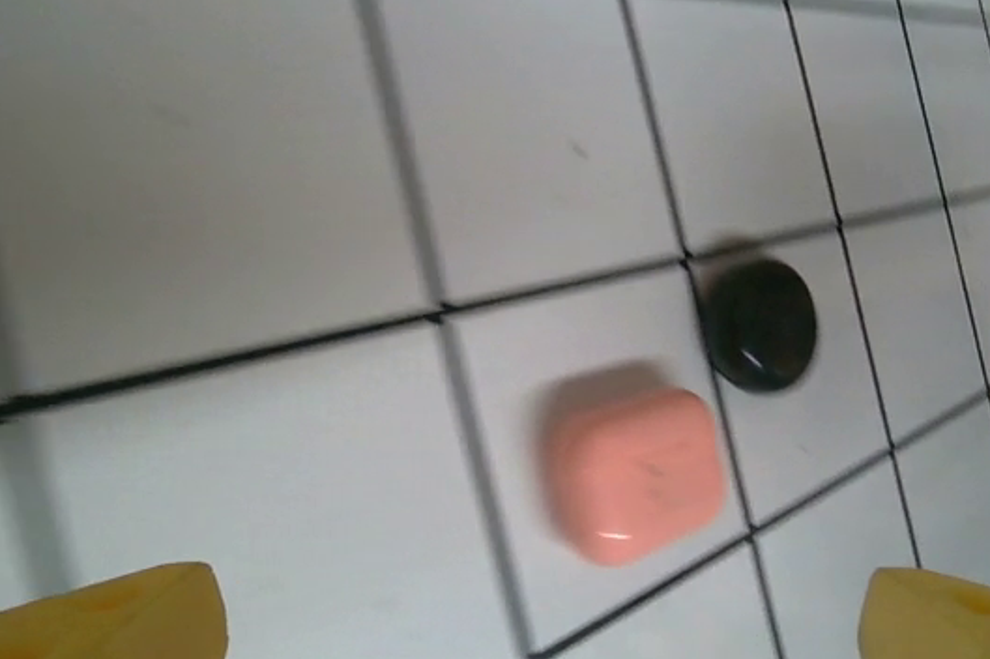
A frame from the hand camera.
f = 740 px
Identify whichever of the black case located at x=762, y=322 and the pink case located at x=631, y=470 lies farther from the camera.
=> black case
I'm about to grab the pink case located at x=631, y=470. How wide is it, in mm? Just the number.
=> 55
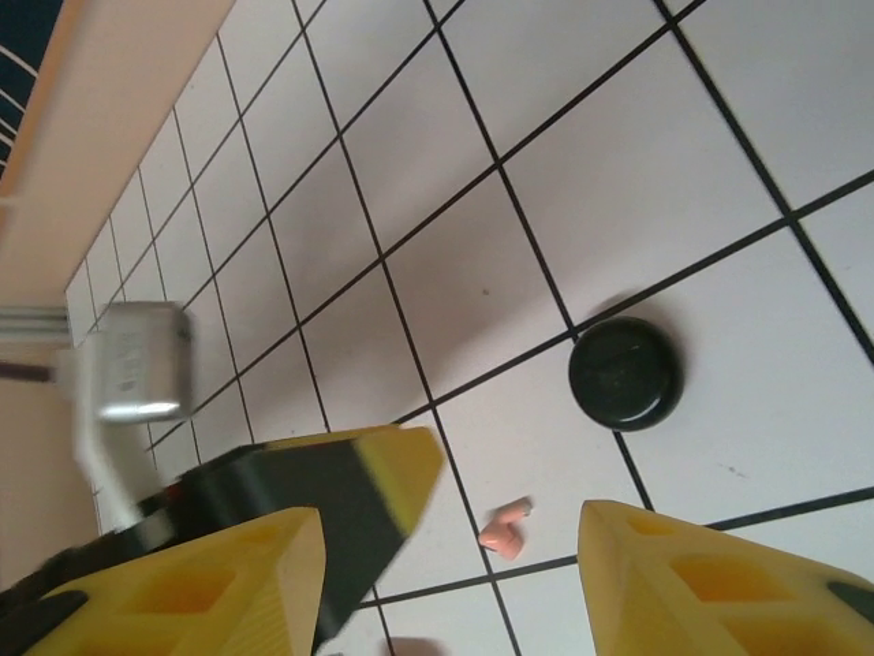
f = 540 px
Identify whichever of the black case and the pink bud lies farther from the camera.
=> pink bud
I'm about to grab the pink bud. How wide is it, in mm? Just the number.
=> 20
